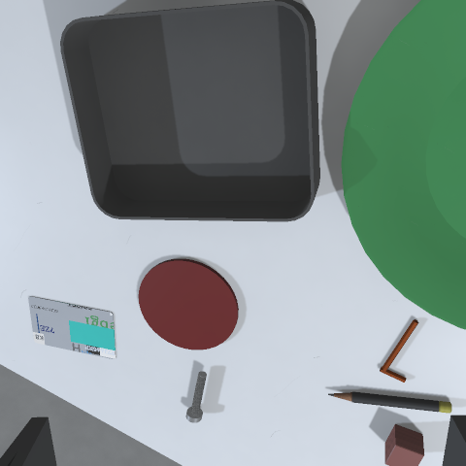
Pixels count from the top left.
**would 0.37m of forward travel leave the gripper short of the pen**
No.

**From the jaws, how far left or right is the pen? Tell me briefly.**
Looks like 0.12m right.

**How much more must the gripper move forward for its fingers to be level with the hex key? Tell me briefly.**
0.29m along the approach axis.

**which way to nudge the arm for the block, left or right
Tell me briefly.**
right

